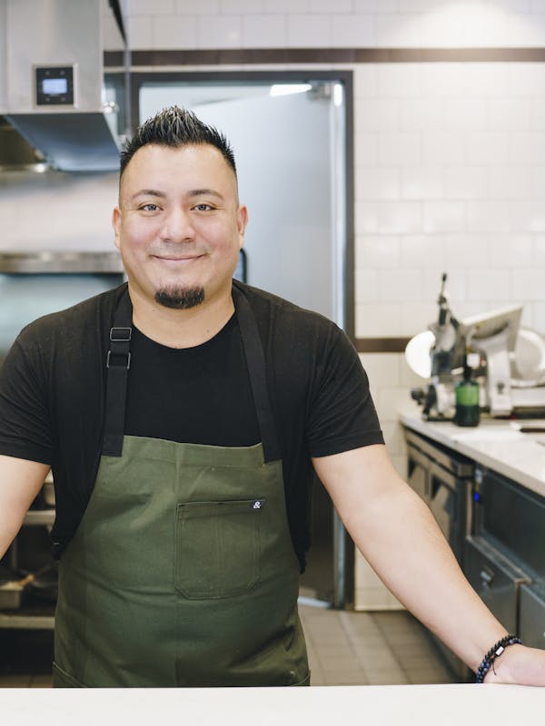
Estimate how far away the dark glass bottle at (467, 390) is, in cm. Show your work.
Endpoints: (467, 355), (464, 427)
Real size ≈ 28.6 cm
Size in pixels = √((467 - 464)² + (427 - 355)²) = 72 px
Focal length ≈ 840 px
Depth = focal length × real size / size in pixels = 840 × 28.6 / 72 = 333.7 cm
